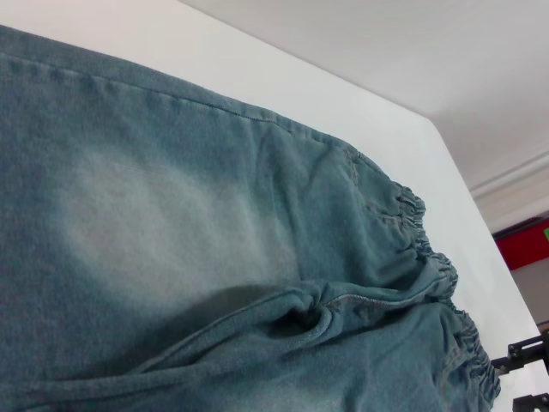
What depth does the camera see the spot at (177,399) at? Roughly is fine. Roughly 24 cm from the viewpoint.
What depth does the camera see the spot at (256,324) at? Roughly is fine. Roughly 27 cm from the viewpoint.
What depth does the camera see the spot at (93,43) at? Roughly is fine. Roughly 33 cm from the viewpoint.
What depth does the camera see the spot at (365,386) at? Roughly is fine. Roughly 35 cm from the viewpoint.
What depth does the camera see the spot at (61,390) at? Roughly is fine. Roughly 20 cm from the viewpoint.
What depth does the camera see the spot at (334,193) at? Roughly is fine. Roughly 45 cm from the viewpoint.
